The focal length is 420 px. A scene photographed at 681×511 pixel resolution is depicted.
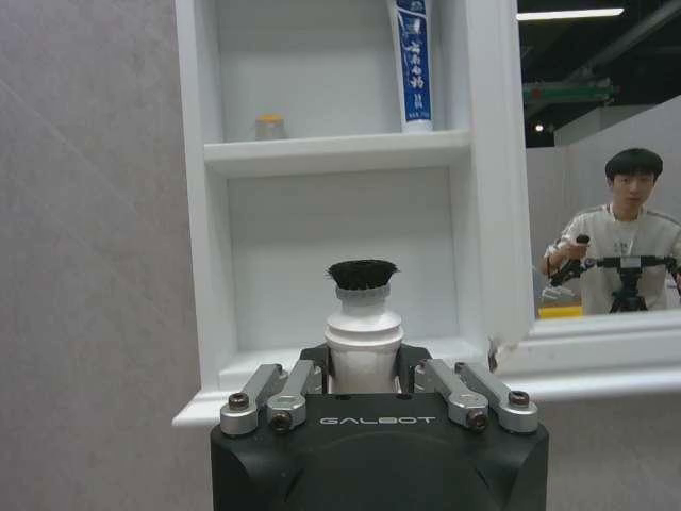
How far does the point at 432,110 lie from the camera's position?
48.0 centimetres

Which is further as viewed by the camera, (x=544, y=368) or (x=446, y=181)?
(x=446, y=181)

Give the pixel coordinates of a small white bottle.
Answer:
(363, 330)

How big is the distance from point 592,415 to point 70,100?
2.369 ft

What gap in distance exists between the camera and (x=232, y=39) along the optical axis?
0.482 m

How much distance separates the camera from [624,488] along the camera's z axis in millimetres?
500

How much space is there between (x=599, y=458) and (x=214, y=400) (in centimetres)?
45.3

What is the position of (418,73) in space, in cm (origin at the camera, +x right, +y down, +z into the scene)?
(8.1, -20.1, 44.4)

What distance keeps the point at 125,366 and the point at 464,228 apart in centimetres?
42.9

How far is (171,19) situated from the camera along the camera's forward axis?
479 mm

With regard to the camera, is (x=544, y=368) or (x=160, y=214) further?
(x=160, y=214)

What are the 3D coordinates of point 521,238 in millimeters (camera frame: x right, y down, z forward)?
(160, -21, 371)

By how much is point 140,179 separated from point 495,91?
15.77 inches

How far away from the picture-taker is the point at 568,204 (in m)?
0.426

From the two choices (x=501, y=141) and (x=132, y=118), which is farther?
(x=132, y=118)

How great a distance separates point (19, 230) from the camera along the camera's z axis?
493 mm

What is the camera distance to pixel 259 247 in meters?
0.491

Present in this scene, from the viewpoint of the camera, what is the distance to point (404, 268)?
1.633ft
